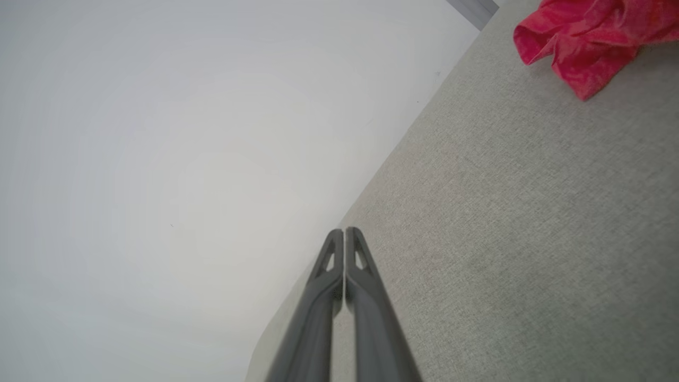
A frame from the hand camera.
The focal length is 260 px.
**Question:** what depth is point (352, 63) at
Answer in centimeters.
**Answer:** ~47.1 cm

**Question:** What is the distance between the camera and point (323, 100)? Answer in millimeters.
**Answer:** ~484 mm

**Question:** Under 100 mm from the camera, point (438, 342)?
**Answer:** No

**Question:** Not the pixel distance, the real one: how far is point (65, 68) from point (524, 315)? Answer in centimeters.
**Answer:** ~65.1 cm

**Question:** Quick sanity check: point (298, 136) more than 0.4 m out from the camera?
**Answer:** Yes

